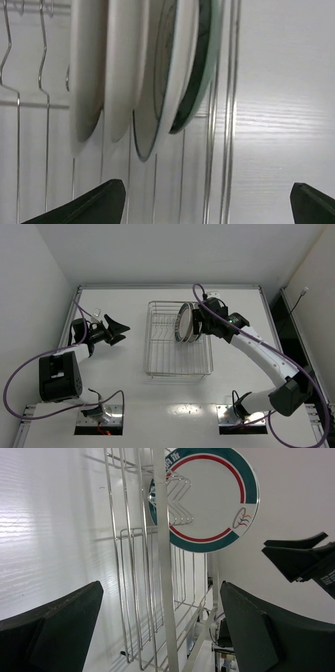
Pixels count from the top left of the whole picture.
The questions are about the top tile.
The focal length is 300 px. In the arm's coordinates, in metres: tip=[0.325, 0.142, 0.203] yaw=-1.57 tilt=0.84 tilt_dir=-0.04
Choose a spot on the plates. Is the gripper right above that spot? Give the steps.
Plates: at (125, 49)
Spot straight below the gripper: (198, 160)
Gap right in the image ≈ -0.046 m
Gap up in the image ≈ 0.077 m
Image right, in the arm's axes = (cos(yaw), sin(yaw)) = (cos(-1.57), sin(-1.57)) = (0.001, -1.000)
Image up, in the arm's axes = (-sin(yaw), cos(yaw)) = (1.000, 0.001)
Move = gap right × image right + gap up × image up = -0.046 × (0.001, -1.000) + 0.077 × (1.000, 0.001) = (0.077, 0.046) m
New position = tip + move = (0.325, 0.142) + (0.077, 0.046) = (0.402, 0.188) m
Length of the move = √(0.077² + 0.046²) = 0.090 m
Lined up (within 0.02 m)? 0.090 ≥ 0.02, so no
